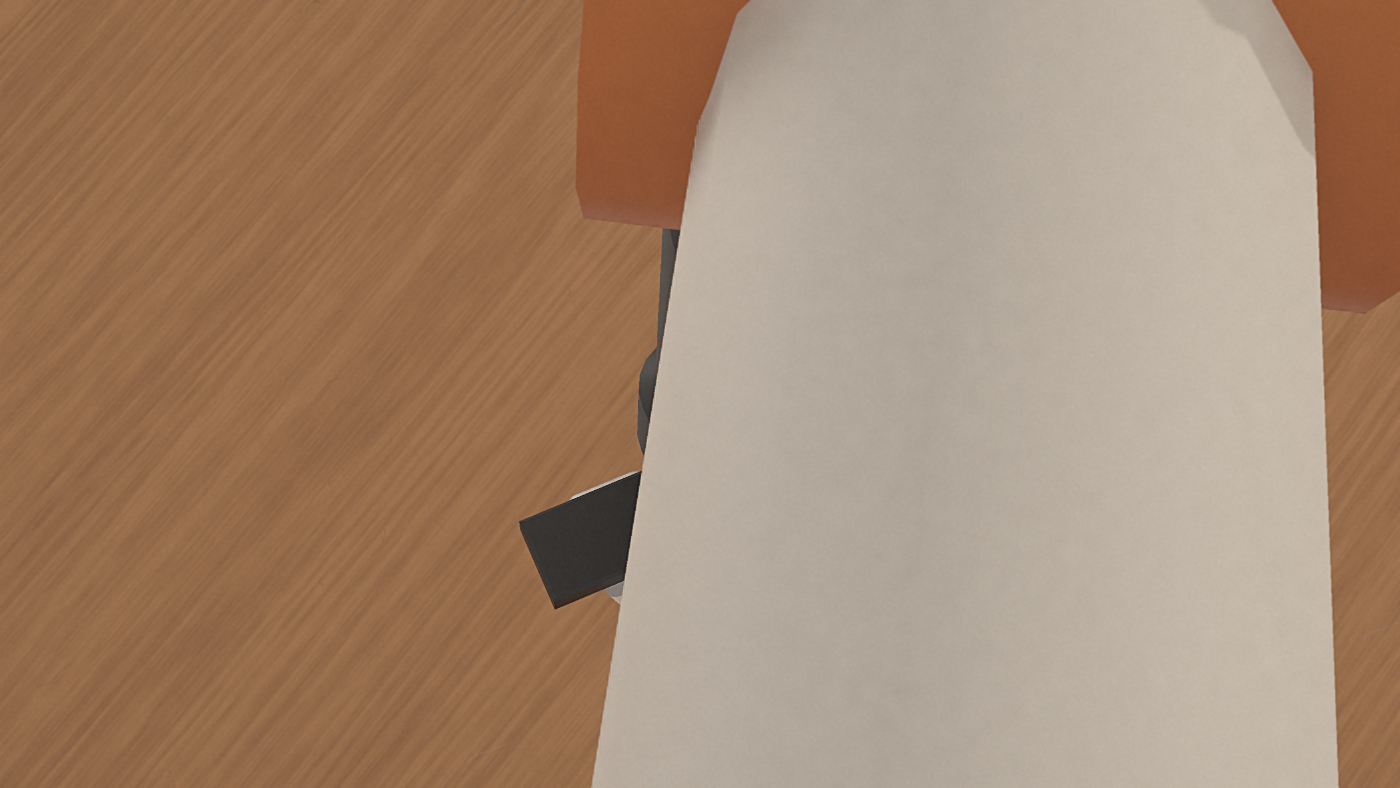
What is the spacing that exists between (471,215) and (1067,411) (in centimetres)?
144.4

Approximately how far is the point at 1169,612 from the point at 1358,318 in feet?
4.833

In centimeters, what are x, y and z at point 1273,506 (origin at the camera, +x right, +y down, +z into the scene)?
(4.0, 0.8, 19.8)

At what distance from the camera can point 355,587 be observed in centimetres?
154.6

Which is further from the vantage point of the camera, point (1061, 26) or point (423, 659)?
point (423, 659)

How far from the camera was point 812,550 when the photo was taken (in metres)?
0.189

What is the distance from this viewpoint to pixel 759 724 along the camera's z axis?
7.12 inches

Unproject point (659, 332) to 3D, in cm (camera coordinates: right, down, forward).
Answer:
(-0.5, -0.8, 37.9)

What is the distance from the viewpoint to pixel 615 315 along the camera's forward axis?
1605 mm

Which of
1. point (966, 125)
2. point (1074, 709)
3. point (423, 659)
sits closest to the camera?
point (1074, 709)

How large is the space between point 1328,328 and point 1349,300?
138.3cm

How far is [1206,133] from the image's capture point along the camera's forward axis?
0.215 meters

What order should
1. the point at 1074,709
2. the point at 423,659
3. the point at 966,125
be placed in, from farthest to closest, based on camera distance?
the point at 423,659
the point at 966,125
the point at 1074,709

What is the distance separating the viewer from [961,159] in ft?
0.681

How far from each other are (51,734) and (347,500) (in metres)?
0.203

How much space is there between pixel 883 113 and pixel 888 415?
3.0 centimetres

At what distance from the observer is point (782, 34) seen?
0.229 metres

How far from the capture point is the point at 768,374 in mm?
202

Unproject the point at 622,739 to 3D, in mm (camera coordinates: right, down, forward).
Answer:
(-5, 24, 194)

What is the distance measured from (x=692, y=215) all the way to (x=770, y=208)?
18mm

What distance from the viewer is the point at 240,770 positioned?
1510 millimetres

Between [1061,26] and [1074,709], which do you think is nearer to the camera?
[1074,709]
